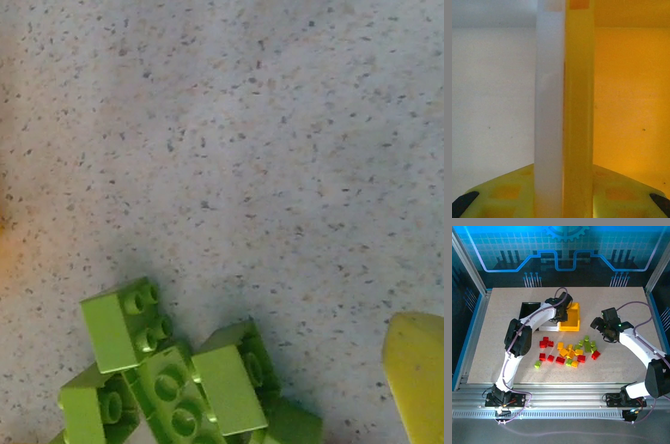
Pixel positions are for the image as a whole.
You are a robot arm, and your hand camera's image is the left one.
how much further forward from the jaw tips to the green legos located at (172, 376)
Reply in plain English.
0.075 m.
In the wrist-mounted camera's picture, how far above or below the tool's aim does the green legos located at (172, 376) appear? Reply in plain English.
0.102 m down in the wrist view.
